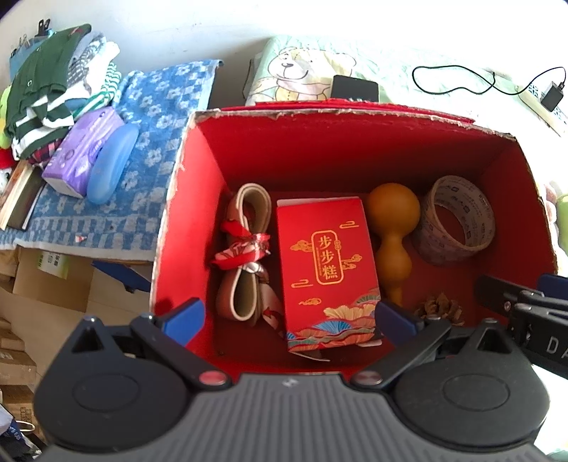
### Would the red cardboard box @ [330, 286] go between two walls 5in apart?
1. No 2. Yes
2

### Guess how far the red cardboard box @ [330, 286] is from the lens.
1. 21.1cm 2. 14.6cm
1

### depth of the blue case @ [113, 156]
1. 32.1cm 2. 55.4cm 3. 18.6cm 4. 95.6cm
1

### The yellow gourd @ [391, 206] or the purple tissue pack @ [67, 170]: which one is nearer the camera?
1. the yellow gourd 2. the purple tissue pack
1

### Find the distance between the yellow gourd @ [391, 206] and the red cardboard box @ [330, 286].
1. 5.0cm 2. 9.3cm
2

